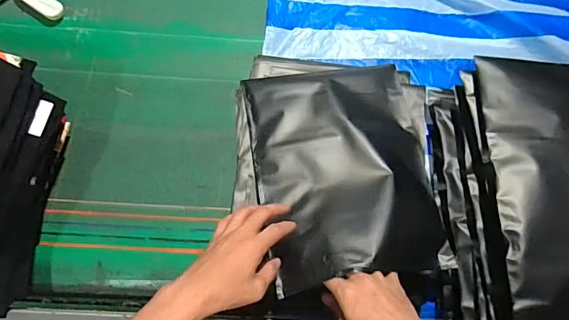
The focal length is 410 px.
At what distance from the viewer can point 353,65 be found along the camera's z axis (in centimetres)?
69.9

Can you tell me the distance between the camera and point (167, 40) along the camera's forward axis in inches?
27.90

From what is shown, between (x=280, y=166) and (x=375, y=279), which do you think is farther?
(x=280, y=166)

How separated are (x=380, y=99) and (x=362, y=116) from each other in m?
0.058

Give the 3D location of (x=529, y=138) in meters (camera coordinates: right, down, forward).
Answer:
(0.301, -0.026, 0.507)

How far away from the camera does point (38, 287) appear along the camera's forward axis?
0.553 m

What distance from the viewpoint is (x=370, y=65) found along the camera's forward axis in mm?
701

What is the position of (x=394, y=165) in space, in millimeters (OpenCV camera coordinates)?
(156, 8, 584)

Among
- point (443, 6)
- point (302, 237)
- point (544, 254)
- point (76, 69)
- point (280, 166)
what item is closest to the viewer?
point (544, 254)

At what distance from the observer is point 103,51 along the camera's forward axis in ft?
2.279

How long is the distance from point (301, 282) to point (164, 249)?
20.3 centimetres

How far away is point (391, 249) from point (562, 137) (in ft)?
0.816

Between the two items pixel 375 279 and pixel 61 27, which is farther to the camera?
pixel 61 27

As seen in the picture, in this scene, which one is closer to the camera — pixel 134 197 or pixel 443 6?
pixel 134 197

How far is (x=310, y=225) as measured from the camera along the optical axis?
0.545 m

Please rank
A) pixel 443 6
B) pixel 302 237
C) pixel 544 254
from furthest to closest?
pixel 443 6 > pixel 302 237 > pixel 544 254

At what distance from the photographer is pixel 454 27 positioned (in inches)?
28.91

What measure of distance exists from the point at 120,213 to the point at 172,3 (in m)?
0.376

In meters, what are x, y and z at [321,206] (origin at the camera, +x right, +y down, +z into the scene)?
(0.050, 0.063, 0.560)

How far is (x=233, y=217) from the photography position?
50.4 centimetres

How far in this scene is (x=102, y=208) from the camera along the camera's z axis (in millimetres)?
604

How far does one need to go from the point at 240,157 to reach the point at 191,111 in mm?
116

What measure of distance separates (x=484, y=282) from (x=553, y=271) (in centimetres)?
8.0
